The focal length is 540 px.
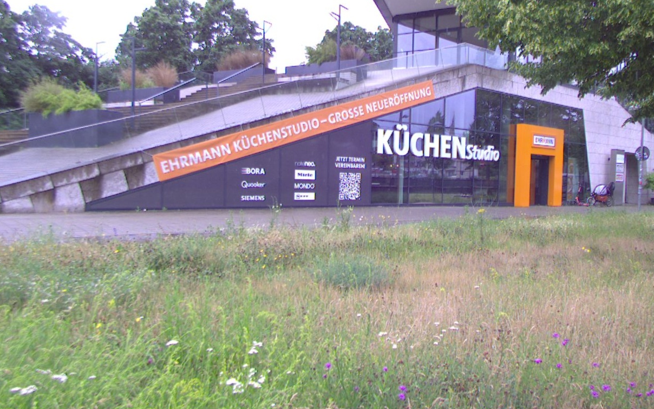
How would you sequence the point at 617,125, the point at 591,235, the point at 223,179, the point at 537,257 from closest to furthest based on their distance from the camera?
the point at 537,257
the point at 591,235
the point at 223,179
the point at 617,125

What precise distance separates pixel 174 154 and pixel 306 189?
483 cm

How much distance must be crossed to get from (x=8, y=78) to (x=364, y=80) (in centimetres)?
2798

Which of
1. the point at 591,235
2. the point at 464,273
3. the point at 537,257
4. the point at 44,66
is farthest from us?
the point at 44,66

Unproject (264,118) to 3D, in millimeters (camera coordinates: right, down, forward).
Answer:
(-2089, -2811, 18420)

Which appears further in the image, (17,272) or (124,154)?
(124,154)

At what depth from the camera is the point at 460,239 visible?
393 inches

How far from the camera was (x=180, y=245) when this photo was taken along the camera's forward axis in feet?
24.9

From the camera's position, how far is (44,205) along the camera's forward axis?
1511cm

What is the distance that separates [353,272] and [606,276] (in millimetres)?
3285

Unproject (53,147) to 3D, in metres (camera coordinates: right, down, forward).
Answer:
(-7.54, -1.52, 15.51)

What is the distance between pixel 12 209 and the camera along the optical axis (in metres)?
14.7

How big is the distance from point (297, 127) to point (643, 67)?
502 inches

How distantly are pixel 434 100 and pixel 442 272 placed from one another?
16935 millimetres

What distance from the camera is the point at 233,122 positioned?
1829cm

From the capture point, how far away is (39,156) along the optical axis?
15.3 metres

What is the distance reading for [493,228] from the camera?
1197cm

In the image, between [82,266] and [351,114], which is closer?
[82,266]

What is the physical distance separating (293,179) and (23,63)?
29.1m

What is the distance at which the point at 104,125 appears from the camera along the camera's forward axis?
53.0ft

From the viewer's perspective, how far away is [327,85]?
22.6 m

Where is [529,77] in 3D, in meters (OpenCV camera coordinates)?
(3.97, -2.40, 10.23)

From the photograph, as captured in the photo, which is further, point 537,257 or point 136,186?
point 136,186
